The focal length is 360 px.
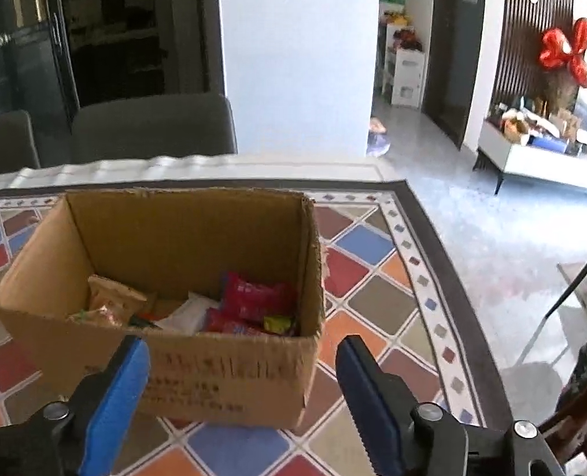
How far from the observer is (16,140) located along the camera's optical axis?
0.710 meters

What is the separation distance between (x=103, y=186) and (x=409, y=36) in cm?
351.3

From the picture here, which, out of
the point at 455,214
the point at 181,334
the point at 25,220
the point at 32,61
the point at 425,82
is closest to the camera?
the point at 181,334

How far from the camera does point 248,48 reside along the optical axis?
1.216 metres

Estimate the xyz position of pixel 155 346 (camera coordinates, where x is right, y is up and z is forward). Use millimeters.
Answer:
(-81, -65, 194)

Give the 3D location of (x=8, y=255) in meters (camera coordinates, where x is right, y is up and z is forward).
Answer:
(-0.443, -0.025, 0.428)

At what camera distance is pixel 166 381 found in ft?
0.733

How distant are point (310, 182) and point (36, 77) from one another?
157.8cm

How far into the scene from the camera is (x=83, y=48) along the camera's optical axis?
264.6 cm

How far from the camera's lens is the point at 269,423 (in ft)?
0.883

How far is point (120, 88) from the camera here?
2.928 metres

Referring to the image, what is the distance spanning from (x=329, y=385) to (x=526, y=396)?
4.107 ft

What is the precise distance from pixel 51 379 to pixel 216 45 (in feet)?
4.225

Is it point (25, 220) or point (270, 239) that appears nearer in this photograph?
point (270, 239)

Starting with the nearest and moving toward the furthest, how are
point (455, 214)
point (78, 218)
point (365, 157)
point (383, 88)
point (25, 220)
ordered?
point (78, 218) → point (25, 220) → point (365, 157) → point (455, 214) → point (383, 88)

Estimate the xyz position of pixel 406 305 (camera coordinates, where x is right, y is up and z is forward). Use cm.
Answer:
(13.6, -7.9, 40.5)

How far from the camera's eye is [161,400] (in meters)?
0.249

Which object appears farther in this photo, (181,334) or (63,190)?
(63,190)

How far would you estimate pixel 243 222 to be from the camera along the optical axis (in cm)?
31.6

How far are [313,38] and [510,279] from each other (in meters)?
1.413

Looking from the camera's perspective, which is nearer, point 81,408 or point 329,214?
point 81,408

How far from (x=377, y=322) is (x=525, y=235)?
1935 millimetres

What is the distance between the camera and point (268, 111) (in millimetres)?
1390
